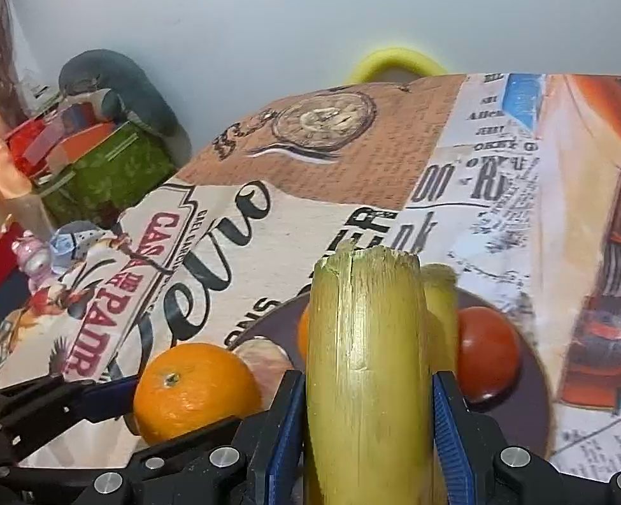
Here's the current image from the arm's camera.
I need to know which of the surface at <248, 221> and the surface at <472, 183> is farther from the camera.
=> The surface at <248, 221>
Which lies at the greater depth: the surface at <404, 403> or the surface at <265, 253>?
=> The surface at <265, 253>
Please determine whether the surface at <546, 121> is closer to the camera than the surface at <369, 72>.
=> Yes
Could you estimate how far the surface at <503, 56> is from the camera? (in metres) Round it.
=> Approx. 0.98 m
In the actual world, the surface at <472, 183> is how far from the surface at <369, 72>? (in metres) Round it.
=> Approx. 0.96 m
